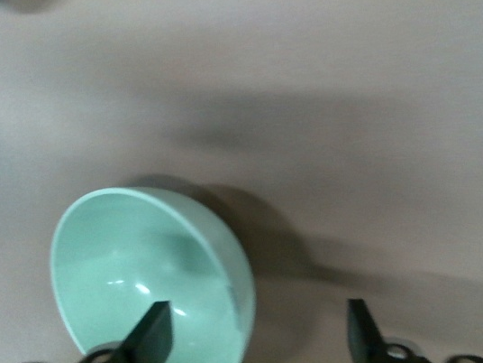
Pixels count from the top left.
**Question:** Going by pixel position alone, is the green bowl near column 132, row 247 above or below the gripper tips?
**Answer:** above

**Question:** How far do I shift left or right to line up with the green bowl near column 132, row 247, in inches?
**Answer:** left 3.7 inches

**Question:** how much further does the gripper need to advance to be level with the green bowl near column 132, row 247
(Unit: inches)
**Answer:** approx. 3.1 inches

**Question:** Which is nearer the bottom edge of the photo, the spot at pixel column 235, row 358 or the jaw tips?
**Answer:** the spot at pixel column 235, row 358

